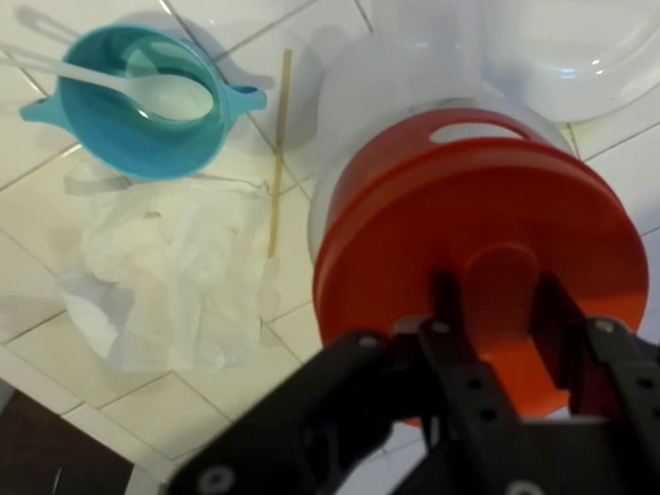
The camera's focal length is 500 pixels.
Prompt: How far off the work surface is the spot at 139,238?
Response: ~0.018 m.

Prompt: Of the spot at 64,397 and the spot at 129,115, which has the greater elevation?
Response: The spot at 129,115.

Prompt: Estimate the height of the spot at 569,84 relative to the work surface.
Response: ~0.015 m.

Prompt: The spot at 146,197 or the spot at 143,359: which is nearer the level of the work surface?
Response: The spot at 146,197.

